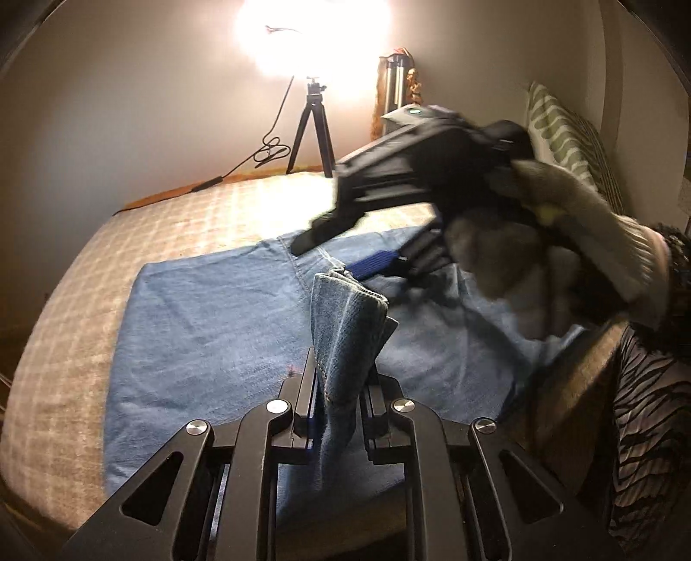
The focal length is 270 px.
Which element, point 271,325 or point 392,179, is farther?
point 271,325

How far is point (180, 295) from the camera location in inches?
7.67

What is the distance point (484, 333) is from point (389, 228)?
0.17m

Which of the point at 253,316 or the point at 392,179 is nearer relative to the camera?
the point at 392,179

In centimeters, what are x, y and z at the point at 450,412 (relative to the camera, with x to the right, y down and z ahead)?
(6.2, 7.2, 13.2)

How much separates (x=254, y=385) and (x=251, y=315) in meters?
0.06

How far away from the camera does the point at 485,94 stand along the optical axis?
22.22 inches

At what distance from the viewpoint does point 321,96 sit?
0.40m

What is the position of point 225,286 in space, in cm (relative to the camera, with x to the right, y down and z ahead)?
(-9.8, -0.1, 20.7)

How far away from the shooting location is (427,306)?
198 millimetres

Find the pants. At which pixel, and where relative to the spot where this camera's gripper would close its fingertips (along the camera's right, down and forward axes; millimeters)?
(216,328), offset (-89, -6, 42)

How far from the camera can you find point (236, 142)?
44.4 centimetres

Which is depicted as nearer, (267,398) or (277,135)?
(267,398)

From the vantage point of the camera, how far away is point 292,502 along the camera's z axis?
93 mm

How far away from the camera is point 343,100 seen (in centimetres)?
45.2

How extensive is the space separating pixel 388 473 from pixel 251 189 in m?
0.43

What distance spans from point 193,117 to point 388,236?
45.3 cm

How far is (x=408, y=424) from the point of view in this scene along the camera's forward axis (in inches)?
2.70
